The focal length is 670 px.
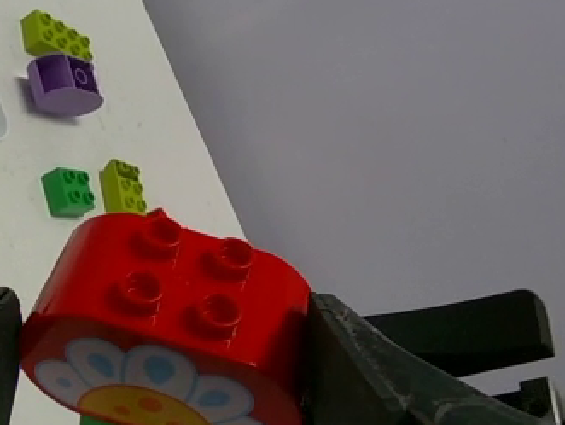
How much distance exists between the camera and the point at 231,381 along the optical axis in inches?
5.18

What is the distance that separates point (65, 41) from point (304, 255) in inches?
15.42

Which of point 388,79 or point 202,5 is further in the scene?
point 202,5

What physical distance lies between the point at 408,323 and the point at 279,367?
109 millimetres

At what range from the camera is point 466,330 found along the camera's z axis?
222 mm

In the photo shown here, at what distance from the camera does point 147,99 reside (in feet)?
2.26

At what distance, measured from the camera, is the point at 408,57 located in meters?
0.75

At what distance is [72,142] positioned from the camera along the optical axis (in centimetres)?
54.5

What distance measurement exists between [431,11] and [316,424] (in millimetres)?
668

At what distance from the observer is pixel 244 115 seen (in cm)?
81.5

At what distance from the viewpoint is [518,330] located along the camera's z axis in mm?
216

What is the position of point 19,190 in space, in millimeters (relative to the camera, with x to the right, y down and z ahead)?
(-190, -16, 466)

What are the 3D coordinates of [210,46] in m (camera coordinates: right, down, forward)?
(-0.088, -0.201, 0.815)

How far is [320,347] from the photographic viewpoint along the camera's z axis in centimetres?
13.2

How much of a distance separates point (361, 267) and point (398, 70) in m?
0.22

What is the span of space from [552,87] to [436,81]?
111mm

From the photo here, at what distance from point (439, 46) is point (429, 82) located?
1.49 inches

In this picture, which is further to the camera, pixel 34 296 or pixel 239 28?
pixel 239 28

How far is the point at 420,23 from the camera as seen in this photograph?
0.74 meters

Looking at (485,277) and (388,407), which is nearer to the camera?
(388,407)

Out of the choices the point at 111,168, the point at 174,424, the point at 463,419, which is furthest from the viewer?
the point at 111,168

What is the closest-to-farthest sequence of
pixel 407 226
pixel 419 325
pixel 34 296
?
1. pixel 419 325
2. pixel 34 296
3. pixel 407 226

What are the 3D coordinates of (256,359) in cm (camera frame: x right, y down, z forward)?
(-0.5, 2.8, 12.8)
